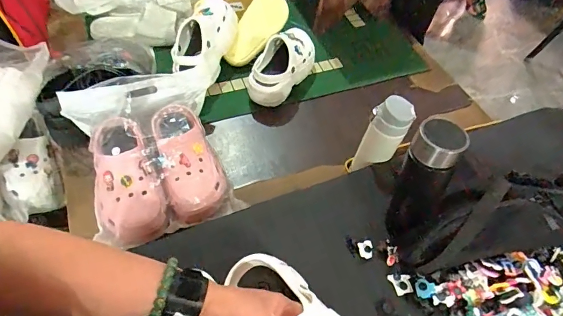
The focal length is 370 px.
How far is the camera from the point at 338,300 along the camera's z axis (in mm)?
557

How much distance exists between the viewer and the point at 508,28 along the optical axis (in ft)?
7.413

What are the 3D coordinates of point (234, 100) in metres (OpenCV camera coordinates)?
(-0.113, -0.141, 0.894)

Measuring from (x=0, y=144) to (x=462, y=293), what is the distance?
83.1 cm

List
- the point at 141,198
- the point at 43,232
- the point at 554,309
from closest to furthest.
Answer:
the point at 43,232
the point at 554,309
the point at 141,198

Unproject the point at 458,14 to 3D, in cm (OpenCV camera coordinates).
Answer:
(110.0, -89.3, 228.2)

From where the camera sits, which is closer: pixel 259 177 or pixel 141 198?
pixel 141 198

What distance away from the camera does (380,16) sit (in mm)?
1107

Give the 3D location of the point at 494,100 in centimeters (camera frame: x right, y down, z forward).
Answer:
(105.8, -28.8, 182.9)

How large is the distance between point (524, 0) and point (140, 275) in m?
2.659

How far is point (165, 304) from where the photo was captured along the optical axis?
347 mm

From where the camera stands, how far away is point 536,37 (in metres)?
2.202

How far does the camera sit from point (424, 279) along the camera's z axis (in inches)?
21.21

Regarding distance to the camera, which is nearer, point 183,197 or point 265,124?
point 183,197

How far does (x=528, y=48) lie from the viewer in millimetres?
1978

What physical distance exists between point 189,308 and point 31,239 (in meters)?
0.153

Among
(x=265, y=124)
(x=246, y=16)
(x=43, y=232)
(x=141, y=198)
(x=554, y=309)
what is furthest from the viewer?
(x=246, y=16)

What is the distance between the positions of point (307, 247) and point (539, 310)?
1.072ft

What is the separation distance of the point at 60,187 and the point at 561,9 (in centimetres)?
258.7

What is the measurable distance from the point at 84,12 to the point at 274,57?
51.5 cm

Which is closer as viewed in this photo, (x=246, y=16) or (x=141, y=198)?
(x=141, y=198)

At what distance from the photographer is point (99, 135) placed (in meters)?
0.693

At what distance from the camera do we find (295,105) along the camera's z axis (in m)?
0.891
